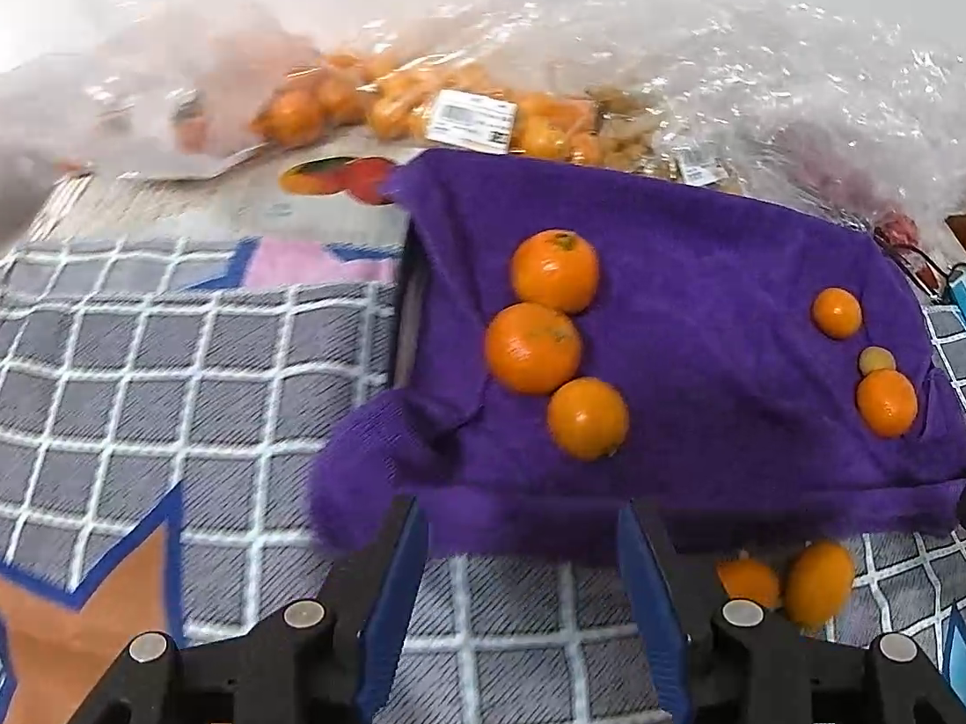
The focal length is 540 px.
Input: how wide the large orange @ <529, 344> is? Answer in a sentence.
Output: Width-wise, the large orange @ <529, 344> comes in at 41 millimeters.
Input: What's the depth to the large orange @ <529, 344>? Answer in a sentence.
Output: The z-distance from the camera to the large orange @ <529, 344> is 226 millimeters.
